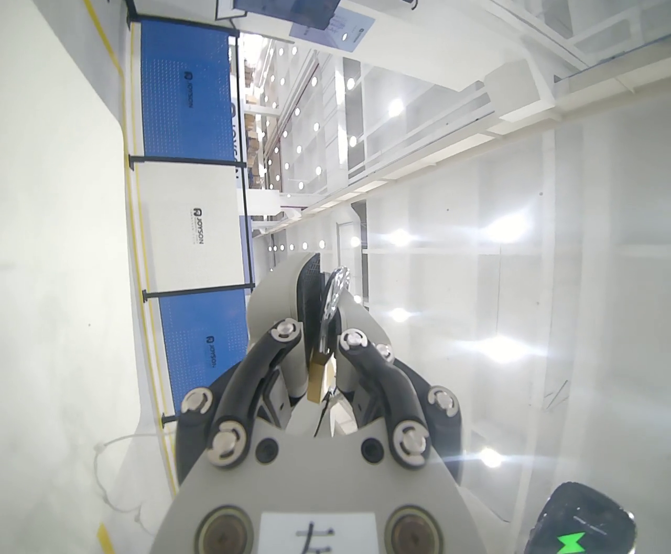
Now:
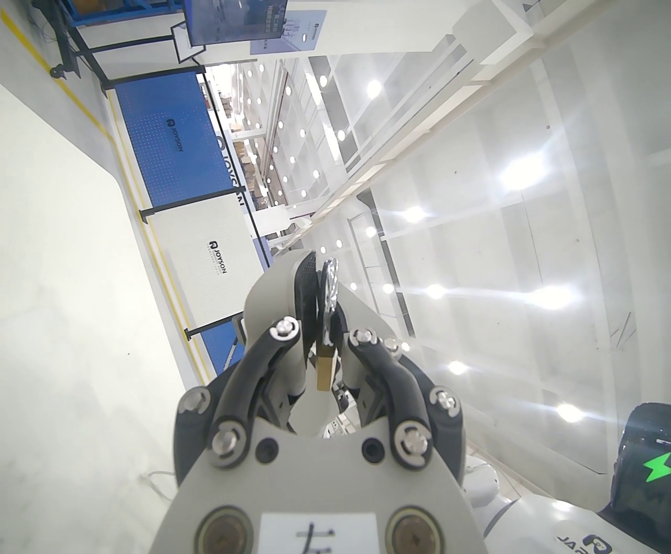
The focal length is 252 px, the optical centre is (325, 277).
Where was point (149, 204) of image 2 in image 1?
[141, 151]
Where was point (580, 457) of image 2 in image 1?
[490, 500]
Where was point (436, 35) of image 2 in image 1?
[468, 78]
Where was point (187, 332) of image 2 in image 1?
[145, 294]
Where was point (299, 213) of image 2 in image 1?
[291, 203]
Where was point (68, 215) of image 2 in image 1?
[68, 160]
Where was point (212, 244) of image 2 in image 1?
[196, 211]
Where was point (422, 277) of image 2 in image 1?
[391, 298]
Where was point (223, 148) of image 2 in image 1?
[234, 116]
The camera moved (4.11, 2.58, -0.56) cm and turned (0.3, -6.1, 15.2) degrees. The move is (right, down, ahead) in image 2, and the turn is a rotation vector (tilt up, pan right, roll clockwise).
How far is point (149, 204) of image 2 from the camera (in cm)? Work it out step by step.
Match in image 1: (141, 151)
Lens distortion: too large to triangulate
Estimated depth ≈ 264.5 cm
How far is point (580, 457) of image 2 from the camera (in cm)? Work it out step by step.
Match in image 1: (490, 500)
Lens distortion: too large to triangulate
Estimated depth ≈ 536.4 cm
